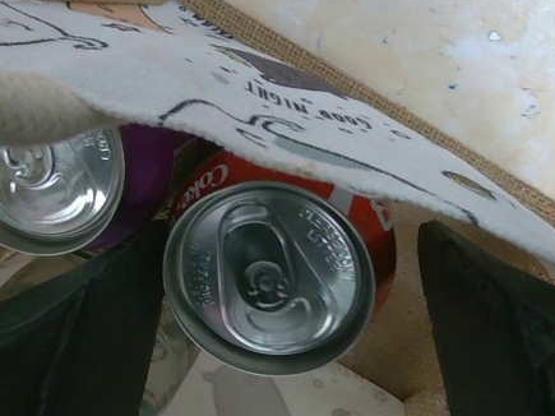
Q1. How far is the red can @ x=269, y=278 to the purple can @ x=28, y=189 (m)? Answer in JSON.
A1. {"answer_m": 0.066}

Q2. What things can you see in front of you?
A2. Drink cans, printed cloth and a thick rope

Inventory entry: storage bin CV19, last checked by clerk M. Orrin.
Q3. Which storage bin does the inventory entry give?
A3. CV19

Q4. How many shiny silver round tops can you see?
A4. I can see two shiny silver round tops.

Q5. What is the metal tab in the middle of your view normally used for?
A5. It is pulled up to open the container so someone can drink from it.

